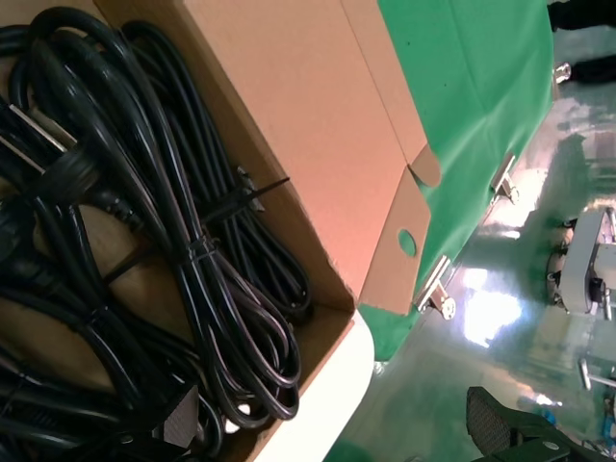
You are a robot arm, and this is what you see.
1. Could you check if the point at (132, 126) is closer to the camera than 5.8 centimetres?
No.
2. Which is the far one, the point at (358, 153) or the point at (601, 353)?
The point at (601, 353).
3. Who's farther from the camera here, the point at (241, 319) or the point at (7, 263)?
The point at (241, 319).
4. What is the distance between the camera and the point at (534, 215)? Use cm.
294.4 centimetres.
5. Compute the depth of the point at (32, 128) in camera coordinates. Use cm.
13.9 centimetres.
